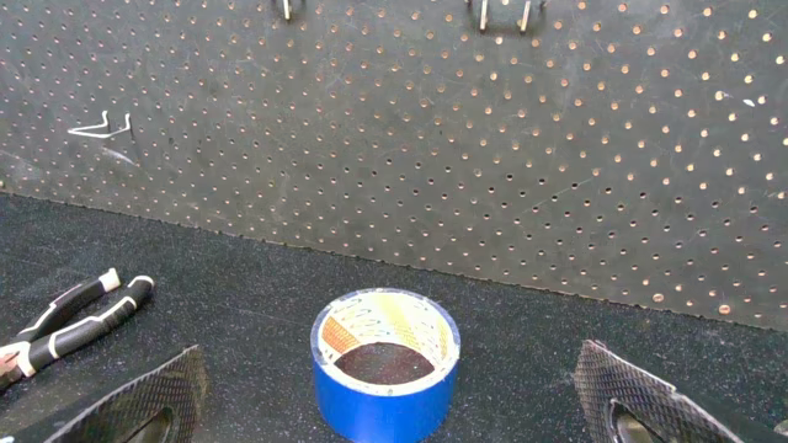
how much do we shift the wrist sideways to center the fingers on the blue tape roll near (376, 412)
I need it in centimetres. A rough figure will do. 1 cm to the left
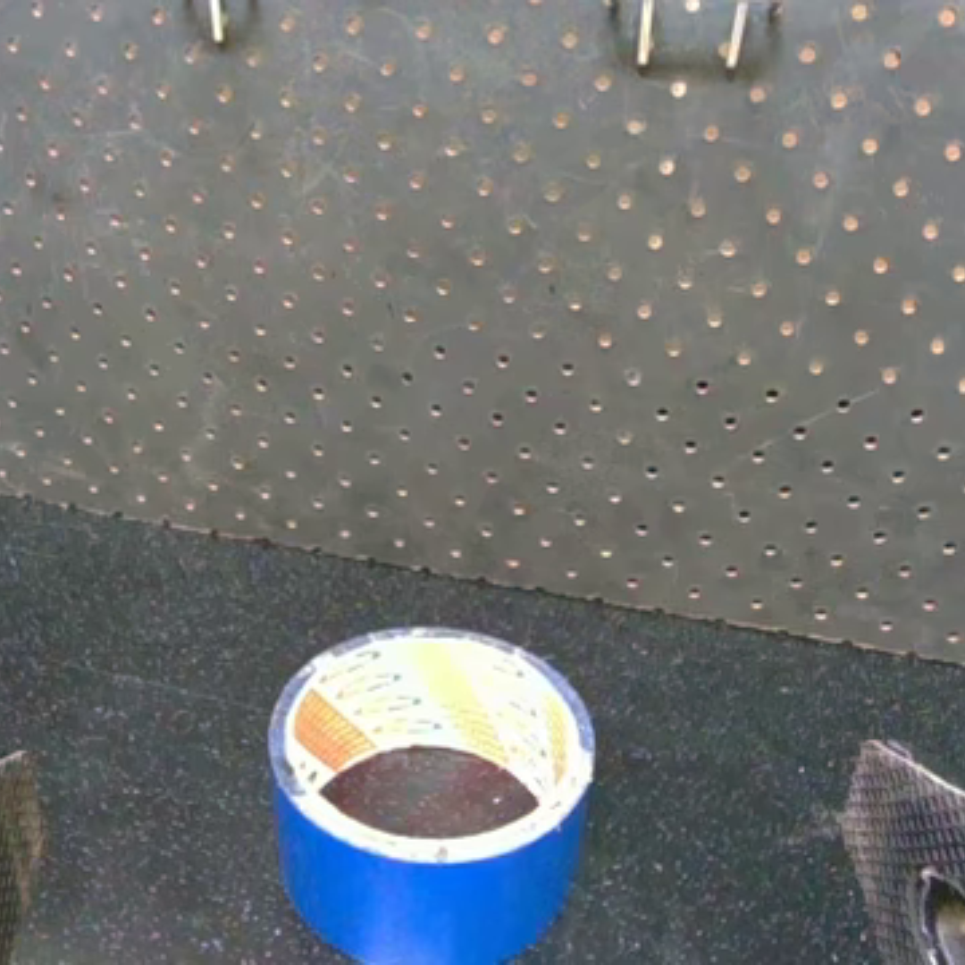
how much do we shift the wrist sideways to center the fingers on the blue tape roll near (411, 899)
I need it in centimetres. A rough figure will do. 1 cm to the left
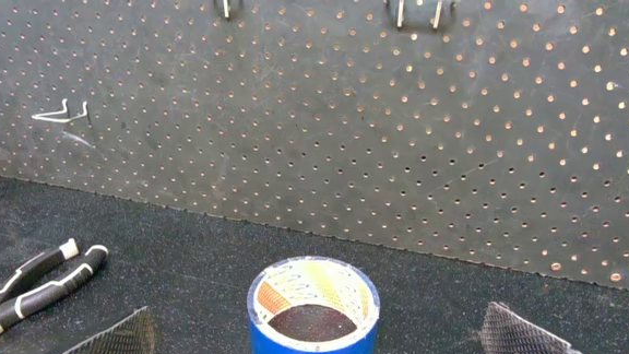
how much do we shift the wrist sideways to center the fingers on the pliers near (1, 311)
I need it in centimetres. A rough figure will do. 25 cm to the left
